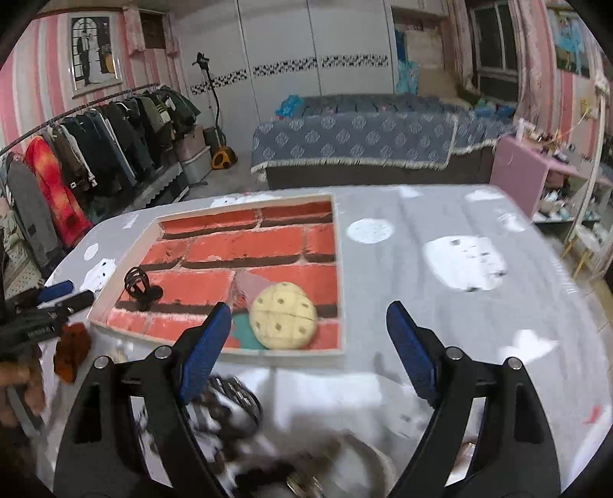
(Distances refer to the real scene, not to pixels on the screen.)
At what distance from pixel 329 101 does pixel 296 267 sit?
292.6 centimetres

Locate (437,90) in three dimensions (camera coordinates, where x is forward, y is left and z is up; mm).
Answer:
(2415, -1839, 2147)

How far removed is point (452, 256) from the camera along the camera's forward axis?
24.8 cm

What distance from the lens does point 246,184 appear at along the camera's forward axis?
238.2 cm

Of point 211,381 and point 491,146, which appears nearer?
point 211,381

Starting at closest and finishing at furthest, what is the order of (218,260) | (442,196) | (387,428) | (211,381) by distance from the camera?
(387,428) → (211,381) → (218,260) → (442,196)

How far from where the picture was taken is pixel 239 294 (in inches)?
10.20

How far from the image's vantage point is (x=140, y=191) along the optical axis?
1.667m

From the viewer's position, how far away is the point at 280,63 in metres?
2.488

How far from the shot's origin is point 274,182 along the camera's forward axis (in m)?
1.469

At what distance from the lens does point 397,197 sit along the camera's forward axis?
0.363m

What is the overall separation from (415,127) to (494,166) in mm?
699

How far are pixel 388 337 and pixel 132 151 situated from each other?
2034 mm

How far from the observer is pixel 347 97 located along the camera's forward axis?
260.9 cm

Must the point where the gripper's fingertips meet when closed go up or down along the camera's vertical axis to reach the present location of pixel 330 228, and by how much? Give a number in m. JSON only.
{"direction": "up", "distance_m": 0.059}

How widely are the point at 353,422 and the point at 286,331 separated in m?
0.092

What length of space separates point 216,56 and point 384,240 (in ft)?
11.863

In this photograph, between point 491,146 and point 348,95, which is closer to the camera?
point 491,146

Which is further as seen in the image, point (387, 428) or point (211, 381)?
point (211, 381)

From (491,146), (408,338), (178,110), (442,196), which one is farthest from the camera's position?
(178,110)

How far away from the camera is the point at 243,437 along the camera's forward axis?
0.134 meters

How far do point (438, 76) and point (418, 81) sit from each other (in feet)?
1.160

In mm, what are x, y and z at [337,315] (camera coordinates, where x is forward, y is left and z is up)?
(220, -30, -69)

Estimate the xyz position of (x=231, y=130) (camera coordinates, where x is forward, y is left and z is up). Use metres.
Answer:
(3.095, 1.091, 1.670)

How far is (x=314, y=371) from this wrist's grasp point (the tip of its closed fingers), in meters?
0.088

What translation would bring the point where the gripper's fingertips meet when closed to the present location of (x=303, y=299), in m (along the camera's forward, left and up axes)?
(0.066, 0.003, -0.010)

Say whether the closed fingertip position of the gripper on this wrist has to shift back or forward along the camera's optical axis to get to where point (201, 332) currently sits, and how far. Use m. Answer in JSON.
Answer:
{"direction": "back", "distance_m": 0.046}
